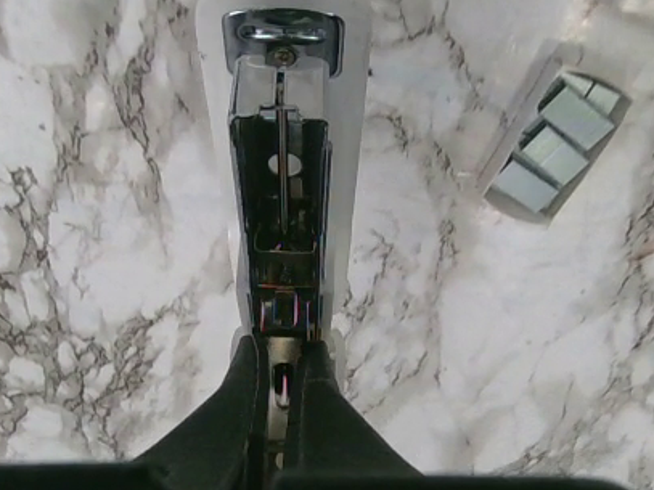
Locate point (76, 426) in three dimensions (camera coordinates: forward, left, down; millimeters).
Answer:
(373, 152, 110)

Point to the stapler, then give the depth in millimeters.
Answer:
[282,119], 105 millimeters

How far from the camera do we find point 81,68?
240 mm

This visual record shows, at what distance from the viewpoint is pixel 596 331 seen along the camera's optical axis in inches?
11.27

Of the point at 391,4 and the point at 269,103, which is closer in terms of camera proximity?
the point at 269,103

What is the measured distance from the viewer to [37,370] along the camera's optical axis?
346mm

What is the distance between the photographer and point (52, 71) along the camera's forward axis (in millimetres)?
242

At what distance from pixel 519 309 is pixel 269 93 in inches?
8.26

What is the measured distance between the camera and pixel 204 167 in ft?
0.851

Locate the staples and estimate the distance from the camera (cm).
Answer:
[551,147], 22.5 cm

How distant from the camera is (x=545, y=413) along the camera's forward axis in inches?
12.63

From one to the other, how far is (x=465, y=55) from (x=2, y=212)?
212 mm

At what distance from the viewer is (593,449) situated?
332mm

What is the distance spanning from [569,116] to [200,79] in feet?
0.438

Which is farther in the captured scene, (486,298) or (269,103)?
(486,298)

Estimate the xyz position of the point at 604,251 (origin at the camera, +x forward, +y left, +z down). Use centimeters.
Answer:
(26.1, -11.5, 0.3)

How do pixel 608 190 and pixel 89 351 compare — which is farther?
pixel 89 351

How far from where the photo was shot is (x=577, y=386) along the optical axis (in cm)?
30.7

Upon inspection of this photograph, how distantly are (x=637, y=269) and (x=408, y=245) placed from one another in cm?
9.6
